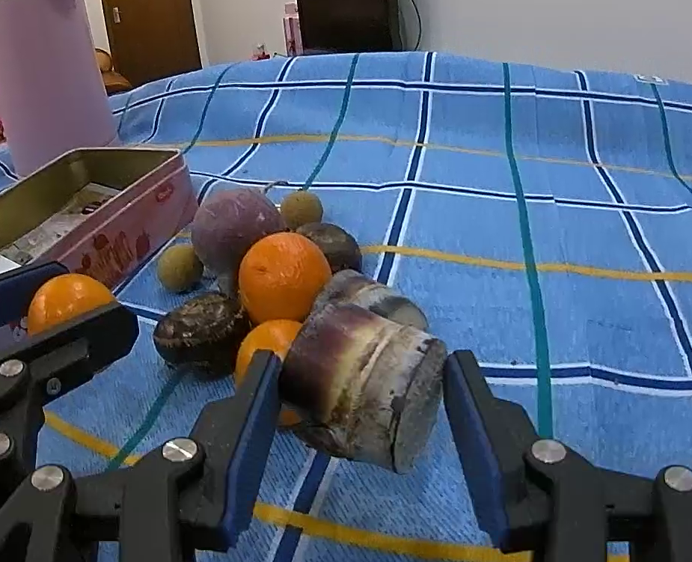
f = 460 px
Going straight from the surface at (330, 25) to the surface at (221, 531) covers 229.9 cm.
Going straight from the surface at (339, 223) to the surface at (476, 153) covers 15.1 cm.
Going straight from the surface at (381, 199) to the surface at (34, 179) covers 29.3 cm.
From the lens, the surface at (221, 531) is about 6.4 cm away.
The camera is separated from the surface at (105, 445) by 16.6 cm.
